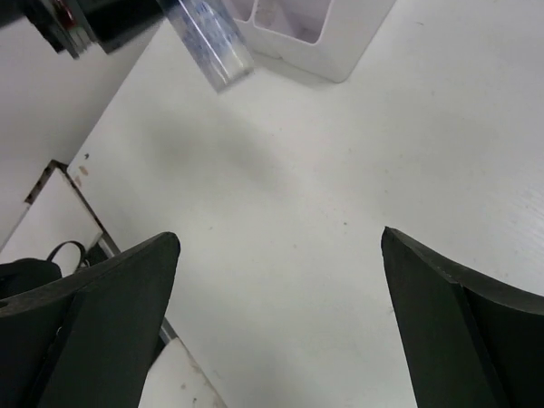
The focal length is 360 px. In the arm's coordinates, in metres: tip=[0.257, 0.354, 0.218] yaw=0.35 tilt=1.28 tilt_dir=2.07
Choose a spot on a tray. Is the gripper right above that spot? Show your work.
Tray: pixel (317, 14)
Spot straight below the gripper: (390, 285)
Offset right in the picture ≈ -0.030 m
Offset up in the picture ≈ 0.270 m
Picture right, in the arm's axes = (cos(yaw), sin(yaw)) = (cos(0.35), sin(0.35)) = (0.939, 0.343)
Picture up, in the arm's axes = (-sin(yaw), cos(yaw)) = (-0.343, 0.939)
Move = offset right × picture right + offset up × picture up = -0.030 × (0.939, 0.343) + 0.270 × (-0.343, 0.939) = (-0.121, 0.243) m
Target = tip + move = (0.257, 0.354) + (-0.121, 0.243) = (0.136, 0.597) m
Distance to move = √((-0.121)² + 0.243²) = 0.271 m
Lined up (within 0.02 m)? 0.271 ≥ 0.02, so no
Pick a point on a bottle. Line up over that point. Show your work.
Bottle: pixel (207, 29)
Spot straight below the gripper: (390, 285)
Offset right in the picture ≈ -0.044 m
Offset up in the picture ≈ 0.129 m
Picture right, in the arm's axes = (cos(yaw), sin(yaw)) = (cos(0.35), sin(0.35)) = (0.939, 0.343)
Picture up, in the arm's axes = (-sin(yaw), cos(yaw)) = (-0.343, 0.939)
Move = offset right × picture right + offset up × picture up = -0.044 × (0.939, 0.343) + 0.129 × (-0.343, 0.939) = (-0.086, 0.106) m
Target = tip + move = (0.257, 0.354) + (-0.086, 0.106) = (0.171, 0.460) m
Distance to move = √((-0.086)² + 0.106²) = 0.136 m
Lined up before the move (within 0.02 m)? 0.136 ≥ 0.02, so no
